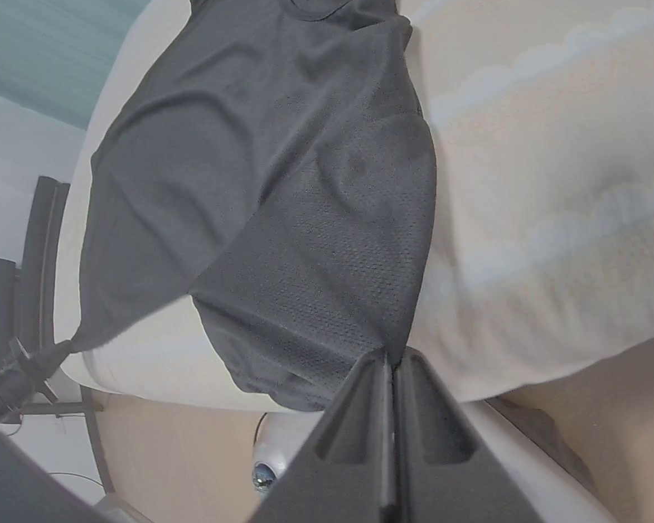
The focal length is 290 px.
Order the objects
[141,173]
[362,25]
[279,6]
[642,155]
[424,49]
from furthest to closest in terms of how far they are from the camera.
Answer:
[141,173] → [279,6] → [362,25] → [424,49] → [642,155]

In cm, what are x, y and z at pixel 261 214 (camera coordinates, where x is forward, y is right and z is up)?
(16.5, -3.8, 2.6)

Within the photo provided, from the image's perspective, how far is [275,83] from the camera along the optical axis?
0.182 m

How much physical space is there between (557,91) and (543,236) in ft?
0.214

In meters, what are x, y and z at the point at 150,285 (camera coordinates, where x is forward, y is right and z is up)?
(0.250, -0.159, -0.026)

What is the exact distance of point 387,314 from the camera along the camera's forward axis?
0.356ft

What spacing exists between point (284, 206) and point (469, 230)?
0.094 metres

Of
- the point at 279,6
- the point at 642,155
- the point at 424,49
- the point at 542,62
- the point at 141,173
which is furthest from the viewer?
the point at 141,173

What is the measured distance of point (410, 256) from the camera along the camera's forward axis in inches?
4.19

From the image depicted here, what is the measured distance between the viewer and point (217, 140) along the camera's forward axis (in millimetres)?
214

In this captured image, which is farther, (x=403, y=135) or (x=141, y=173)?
(x=141, y=173)

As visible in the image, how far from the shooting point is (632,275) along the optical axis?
2.82 inches

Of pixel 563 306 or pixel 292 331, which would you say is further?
pixel 292 331

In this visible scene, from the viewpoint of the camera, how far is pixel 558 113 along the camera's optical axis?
0.083 m

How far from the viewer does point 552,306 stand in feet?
0.297

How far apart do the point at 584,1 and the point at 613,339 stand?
0.165 m

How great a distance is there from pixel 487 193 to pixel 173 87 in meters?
0.362

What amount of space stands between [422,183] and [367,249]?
0.116 ft

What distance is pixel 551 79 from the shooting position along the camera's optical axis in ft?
0.275

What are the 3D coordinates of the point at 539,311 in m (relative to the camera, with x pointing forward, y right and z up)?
(0.094, 0.080, -0.023)

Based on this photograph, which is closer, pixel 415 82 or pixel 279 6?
pixel 415 82

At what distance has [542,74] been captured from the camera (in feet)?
0.283

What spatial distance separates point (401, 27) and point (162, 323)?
289 millimetres
